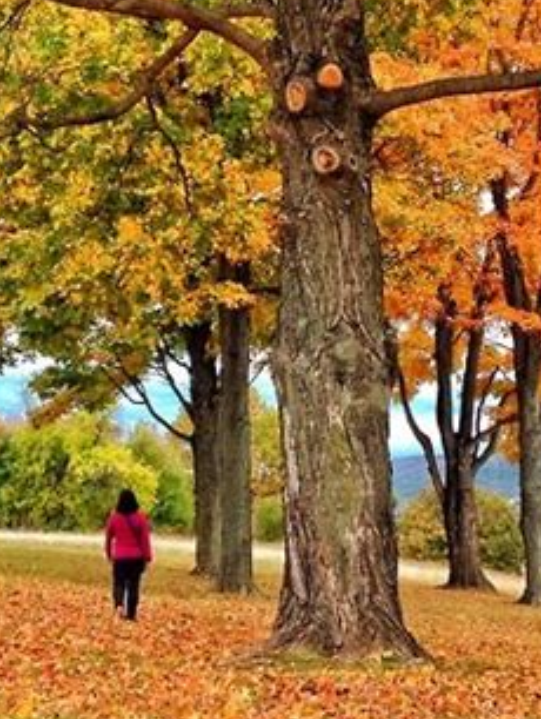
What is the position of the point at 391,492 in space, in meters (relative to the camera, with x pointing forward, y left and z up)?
(10.86, -1.00, -1.09)

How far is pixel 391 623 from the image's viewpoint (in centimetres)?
1081

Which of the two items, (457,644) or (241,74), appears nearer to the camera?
(457,644)

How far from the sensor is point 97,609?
1739cm

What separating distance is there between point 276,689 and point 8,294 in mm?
15182

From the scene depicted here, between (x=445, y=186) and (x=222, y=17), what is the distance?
1085cm

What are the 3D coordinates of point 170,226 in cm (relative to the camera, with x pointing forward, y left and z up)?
(1528, 116, 155)

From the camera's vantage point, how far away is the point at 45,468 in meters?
64.0

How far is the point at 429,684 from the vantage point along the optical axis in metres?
9.80

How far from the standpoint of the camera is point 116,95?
44.5ft

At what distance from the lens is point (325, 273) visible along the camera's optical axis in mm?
10884

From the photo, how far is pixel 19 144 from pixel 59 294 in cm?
860

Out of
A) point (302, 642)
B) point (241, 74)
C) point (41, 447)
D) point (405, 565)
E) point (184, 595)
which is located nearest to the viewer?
point (302, 642)

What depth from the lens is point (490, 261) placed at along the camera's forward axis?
2981 cm

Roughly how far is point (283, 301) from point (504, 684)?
357 cm

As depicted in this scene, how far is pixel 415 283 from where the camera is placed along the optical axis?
24671 millimetres

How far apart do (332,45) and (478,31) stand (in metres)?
4.34

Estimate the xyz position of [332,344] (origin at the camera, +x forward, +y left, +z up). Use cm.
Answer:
(1080, -51, 13)

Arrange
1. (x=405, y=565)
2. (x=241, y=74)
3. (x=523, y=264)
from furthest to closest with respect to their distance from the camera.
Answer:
(x=405, y=565), (x=523, y=264), (x=241, y=74)

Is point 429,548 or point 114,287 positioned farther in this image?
point 429,548

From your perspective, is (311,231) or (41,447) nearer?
(311,231)

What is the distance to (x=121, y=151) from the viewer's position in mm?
14680

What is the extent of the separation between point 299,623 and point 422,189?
1207 centimetres
